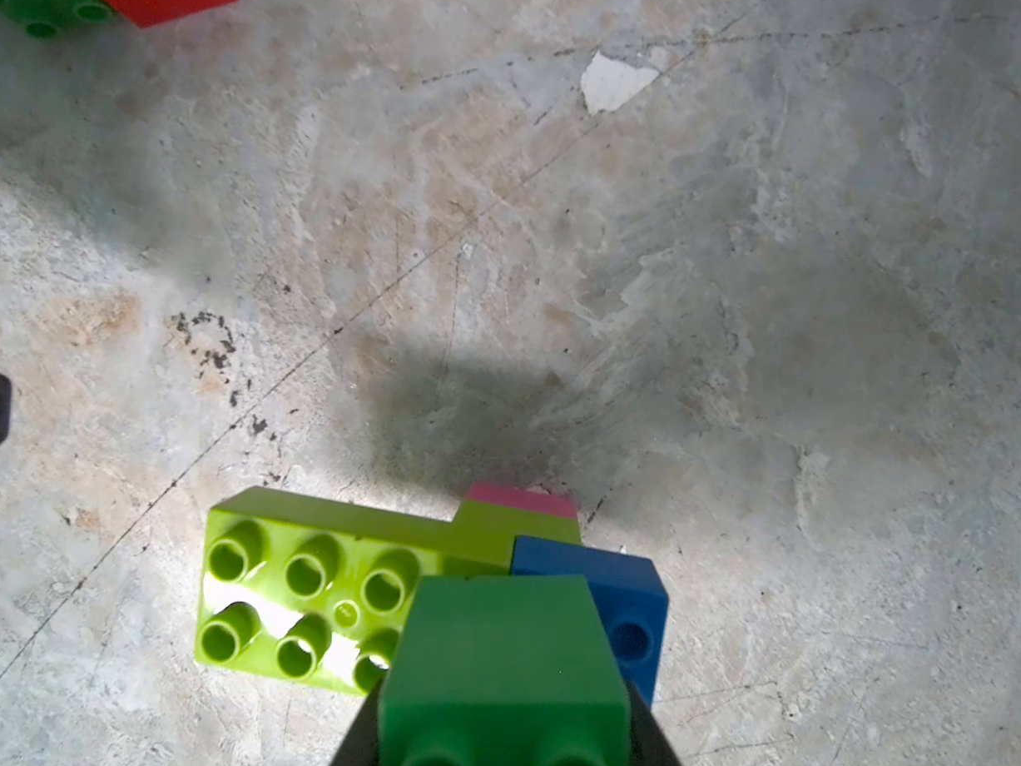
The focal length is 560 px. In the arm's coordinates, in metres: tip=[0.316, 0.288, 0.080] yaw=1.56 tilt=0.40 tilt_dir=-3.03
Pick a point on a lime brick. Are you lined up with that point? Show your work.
Lime brick: pixel (299, 588)
Where the gripper would land: (495, 709)
Offset right in the image: about -0.041 m
Offset up in the image: about 0.011 m
Image right, in the arm's axes = (cos(yaw), sin(yaw)) = (cos(1.56), sin(1.56)) = (0.011, 1.000)
Image up, in the arm's axes = (-sin(yaw), cos(yaw)) = (-1.000, 0.011)
Move = offset right * image right + offset up * image up = -0.041 * (0.011, 1.000) + 0.011 * (-1.000, 0.011) = (-0.011, -0.041) m
New position = tip + move = (0.316, 0.288) + (-0.011, -0.041) = (0.305, 0.247) m
Distance to move = sqrt((-0.011)^2 + (-0.041)^2) = 0.042 m
Lined up (within 0.02 m)? 0.042 >= 0.02, so no
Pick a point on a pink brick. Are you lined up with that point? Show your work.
Pink brick: pixel (520, 500)
Where the gripper would land: (495, 709)
Offset right in the image: about 0.004 m
Offset up in the image: about 0.018 m
Image right, in the arm's axes = (cos(yaw), sin(yaw)) = (cos(1.56), sin(1.56)) = (0.011, 1.000)
Image up, in the arm's axes = (-sin(yaw), cos(yaw)) = (-1.000, 0.011)
Move = offset right * image right + offset up * image up = 0.004 * (0.011, 1.000) + 0.018 * (-1.000, 0.011) = (-0.018, 0.004) m
New position = tip + move = (0.316, 0.288) + (-0.018, 0.004) = (0.298, 0.292) m
Distance to move = sqrt((-0.018)^2 + 0.004^2) = 0.018 m
Lined up (within 0.02 m)? 0.018 < 0.02, so yes
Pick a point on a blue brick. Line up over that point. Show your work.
Blue brick: pixel (628, 613)
Where the gripper would land: (495, 709)
Offset right in the image: about 0.026 m
Offset up in the image: about 0.008 m
Image right, in the arm's axes = (cos(yaw), sin(yaw)) = (cos(1.56), sin(1.56)) = (0.011, 1.000)
Image up, in the arm's axes = (-sin(yaw), cos(yaw)) = (-1.000, 0.011)
Move = offset right * image right + offset up * image up = 0.026 * (0.011, 1.000) + 0.008 * (-1.000, 0.011) = (-0.008, 0.026) m
New position = tip + move = (0.316, 0.288) + (-0.008, 0.026) = (0.308, 0.314) m
Distance to move = sqrt((-0.008)^2 + 0.026^2) = 0.027 m
Already lined up (within 0.02 m)? 0.027 >= 0.02, so no
